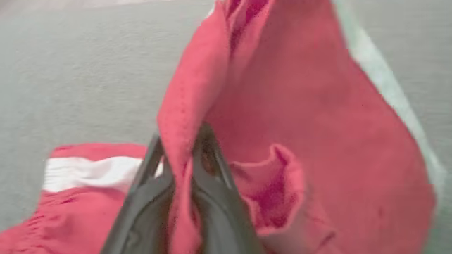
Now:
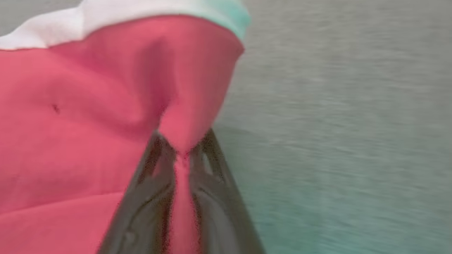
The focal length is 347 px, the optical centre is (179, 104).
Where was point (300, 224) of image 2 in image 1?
out of view
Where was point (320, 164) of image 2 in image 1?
out of view
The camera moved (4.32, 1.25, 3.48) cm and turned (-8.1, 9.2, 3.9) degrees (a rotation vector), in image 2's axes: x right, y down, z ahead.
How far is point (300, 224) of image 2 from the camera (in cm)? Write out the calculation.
Match in image 1: out of view, so can't triangulate
Depth: about 12.3 cm
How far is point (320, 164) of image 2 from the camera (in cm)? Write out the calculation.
Match in image 1: out of view, so can't triangulate
Depth: about 13.2 cm
